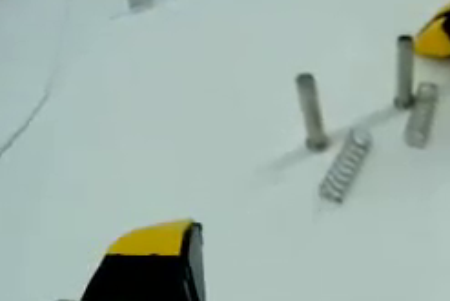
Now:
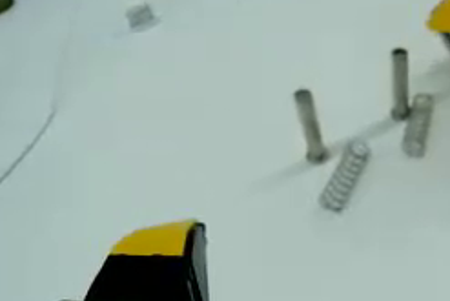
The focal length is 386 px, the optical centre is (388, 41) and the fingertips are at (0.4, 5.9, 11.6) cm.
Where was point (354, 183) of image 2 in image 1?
[355, 173]
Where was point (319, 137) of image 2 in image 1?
[320, 125]
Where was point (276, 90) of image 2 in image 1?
[275, 74]
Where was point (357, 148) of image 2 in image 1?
[359, 137]
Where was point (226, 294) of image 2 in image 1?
[222, 287]
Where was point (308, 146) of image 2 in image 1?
[308, 134]
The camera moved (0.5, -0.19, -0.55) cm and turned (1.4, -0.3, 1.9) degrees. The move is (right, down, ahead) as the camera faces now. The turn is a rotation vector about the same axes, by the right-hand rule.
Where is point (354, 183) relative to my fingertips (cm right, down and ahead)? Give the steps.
Match in image 1: (355, 173)
Lens distortion: small
Without the rotation = (355, 173) rotated by (-1.4, 0.3, -1.9) degrees = (361, 185)
Parallax in x = 361 − 354 = 7 px, too small to triangulate
Depth by eye ≈ 24.1 cm
Right of the camera ≈ -2.2 cm
Down from the camera ≈ 9.3 cm
From the fingertips = (right, down, depth) − fingertips = (-2.2, 9.3, 24.1) − (0.4, 5.9, 11.6) = (-2.6, 3.4, 12.5) cm
Between the fingers? no
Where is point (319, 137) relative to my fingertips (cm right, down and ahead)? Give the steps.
Match in image 1: (320, 125)
Lens distortion: small
Without the rotation = (320, 125) rotated by (-1.4, 0.3, -1.9) degrees = (325, 137)
Parallax in x = 325 − 319 = 6 px, too small to triangulate
Depth by eye ≈ 25.0 cm
Right of the camera ≈ -4.6 cm
Down from the camera ≈ 6.4 cm
From the fingertips = (right, down, depth) − fingertips = (-4.6, 6.4, 25.0) − (0.4, 5.9, 11.6) = (-5.0, 0.5, 13.4) cm
Between the fingers? no
